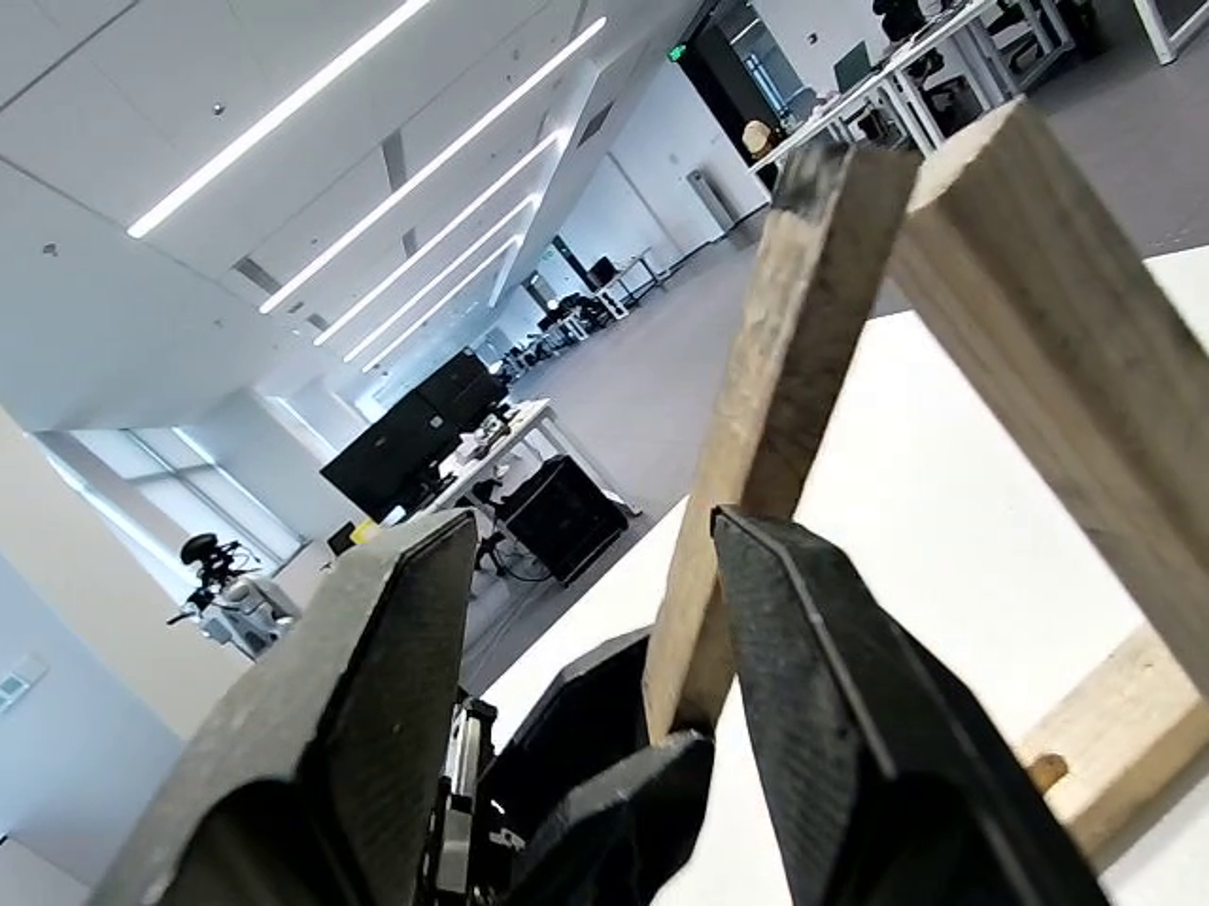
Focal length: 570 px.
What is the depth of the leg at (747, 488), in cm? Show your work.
Real span ≈ 10.4 cm
Opposite edges: (669, 731), (858, 146)
Span in the image = √((858 - 669)² + (731 - 146)²) = 615 px
Depth = focal length · real span / span in the image = 570 · 10.4 / 615 = 9.6 cm
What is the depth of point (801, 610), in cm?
6.6
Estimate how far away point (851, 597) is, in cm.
6.7
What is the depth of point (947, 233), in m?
0.10
